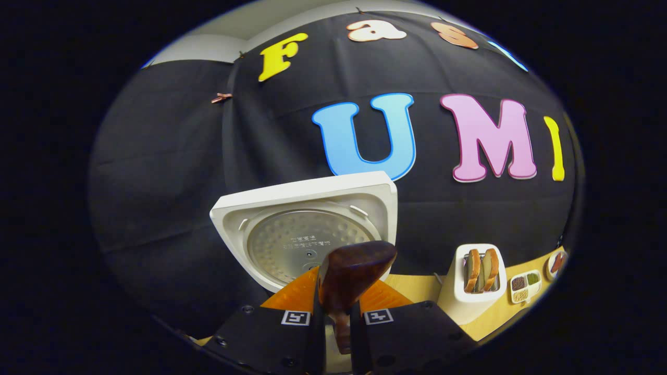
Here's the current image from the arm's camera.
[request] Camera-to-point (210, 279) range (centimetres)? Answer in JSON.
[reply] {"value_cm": 61.0}
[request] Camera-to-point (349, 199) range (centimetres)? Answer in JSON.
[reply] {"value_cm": 18.0}
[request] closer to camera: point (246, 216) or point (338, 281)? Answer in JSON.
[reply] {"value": "point (338, 281)"}
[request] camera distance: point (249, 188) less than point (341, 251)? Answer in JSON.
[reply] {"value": false}
